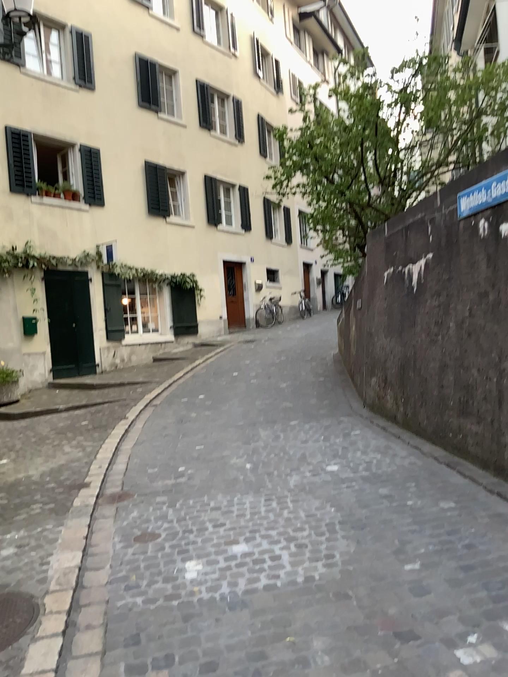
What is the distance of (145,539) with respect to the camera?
3561 millimetres

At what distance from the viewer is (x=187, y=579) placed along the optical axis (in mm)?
2988

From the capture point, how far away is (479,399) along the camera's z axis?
170 inches

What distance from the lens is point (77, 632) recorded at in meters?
2.59

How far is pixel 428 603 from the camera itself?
8.34ft

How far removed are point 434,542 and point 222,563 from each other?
3.89 feet

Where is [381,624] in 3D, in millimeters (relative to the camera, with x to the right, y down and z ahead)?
(539, 1232, 2416)

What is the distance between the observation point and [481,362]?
4.32 m

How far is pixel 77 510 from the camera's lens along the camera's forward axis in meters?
4.15

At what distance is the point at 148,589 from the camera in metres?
2.92

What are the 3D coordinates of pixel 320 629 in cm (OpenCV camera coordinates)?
(28, 126, 242)

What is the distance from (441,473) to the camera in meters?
4.25

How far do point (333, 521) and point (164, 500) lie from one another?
1368 millimetres

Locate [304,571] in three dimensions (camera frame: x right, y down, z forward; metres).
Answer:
(0.26, 1.23, 2.95)
